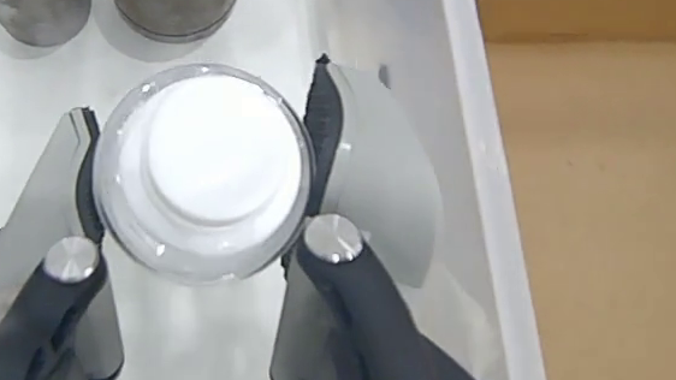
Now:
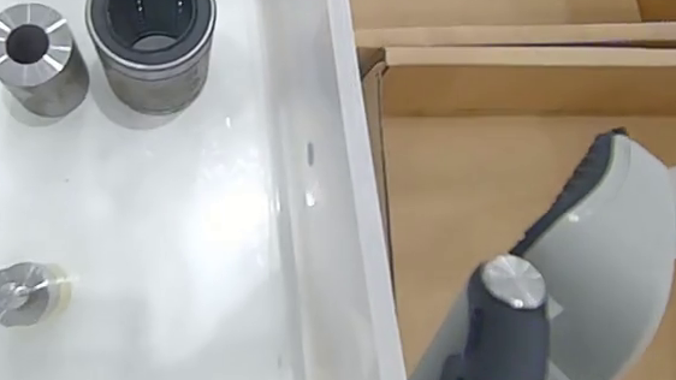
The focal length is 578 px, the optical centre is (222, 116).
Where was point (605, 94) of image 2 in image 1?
out of view
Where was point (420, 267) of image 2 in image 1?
hidden
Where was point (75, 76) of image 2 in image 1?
out of view
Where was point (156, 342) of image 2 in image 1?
[181, 321]
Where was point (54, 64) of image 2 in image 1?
out of view
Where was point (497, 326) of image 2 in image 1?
on the gripper
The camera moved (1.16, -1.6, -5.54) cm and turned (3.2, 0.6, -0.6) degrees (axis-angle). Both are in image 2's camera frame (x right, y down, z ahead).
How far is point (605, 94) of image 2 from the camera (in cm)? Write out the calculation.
Match in image 1: out of view, so can't triangulate
Estimated depth ~ 26.4 cm
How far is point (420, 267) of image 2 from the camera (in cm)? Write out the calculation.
Match in image 1: hidden, so can't triangulate
Estimated depth ~ 27.1 cm
